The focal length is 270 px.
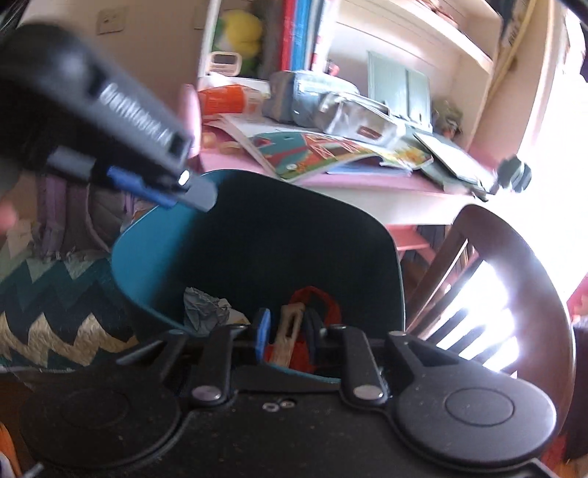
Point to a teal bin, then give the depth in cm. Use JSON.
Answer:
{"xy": [147, 257], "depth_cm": 22.4}

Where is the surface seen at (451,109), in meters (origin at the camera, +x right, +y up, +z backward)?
(0.704, 0.618, -0.927)

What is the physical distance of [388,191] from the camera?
435mm

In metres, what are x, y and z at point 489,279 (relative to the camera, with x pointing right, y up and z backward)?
(0.315, -0.046, -0.346)

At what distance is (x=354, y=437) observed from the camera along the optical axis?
44 millimetres

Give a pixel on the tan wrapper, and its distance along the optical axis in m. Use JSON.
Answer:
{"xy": [290, 327], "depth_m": 0.322}

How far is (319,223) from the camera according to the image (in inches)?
12.84

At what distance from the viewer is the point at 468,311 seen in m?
0.378

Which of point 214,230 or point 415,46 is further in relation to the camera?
point 415,46

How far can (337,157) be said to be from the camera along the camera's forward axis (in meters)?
0.359

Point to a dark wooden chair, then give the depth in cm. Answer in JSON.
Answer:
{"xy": [515, 257], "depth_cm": 29.2}

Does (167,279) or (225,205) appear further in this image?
(225,205)

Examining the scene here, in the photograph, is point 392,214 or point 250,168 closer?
point 250,168

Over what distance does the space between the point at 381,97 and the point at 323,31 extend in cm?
31.2

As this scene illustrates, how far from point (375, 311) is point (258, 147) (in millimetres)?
262

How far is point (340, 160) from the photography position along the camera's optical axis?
1.170 ft

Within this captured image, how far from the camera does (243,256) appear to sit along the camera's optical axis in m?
0.368

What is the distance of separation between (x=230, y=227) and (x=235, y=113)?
28.3 centimetres

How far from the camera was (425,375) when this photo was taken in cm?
6.0

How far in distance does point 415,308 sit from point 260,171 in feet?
1.417
